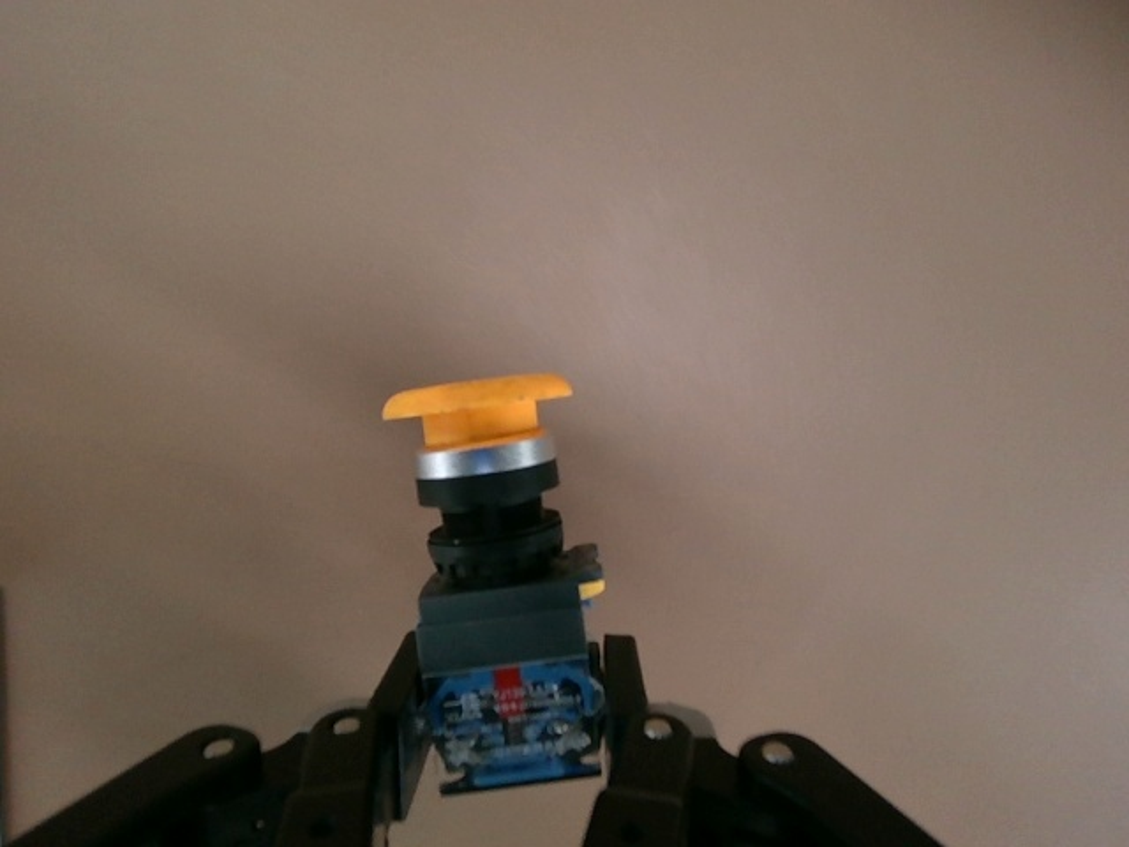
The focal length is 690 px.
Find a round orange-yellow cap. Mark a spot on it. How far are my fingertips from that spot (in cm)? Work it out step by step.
Where the fingertips would meet: at (523, 674), depth ≈ 16.4 cm
Round orange-yellow cap: at (478, 399), depth ≈ 14.2 cm
Forward = object depth − fingertip depth = 14.2 − 16.4 = -2.2 cm
Right of the fingertips ≈ -0.8 cm
Down from the fingertips ≈ -6.5 cm
Distance = √(forward² + right² + down²) = √((-2.2)² + (-0.8)² + (-6.5)²) = 6.9 cm
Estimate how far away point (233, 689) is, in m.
0.383
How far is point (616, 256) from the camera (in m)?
0.348
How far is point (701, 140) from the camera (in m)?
0.339
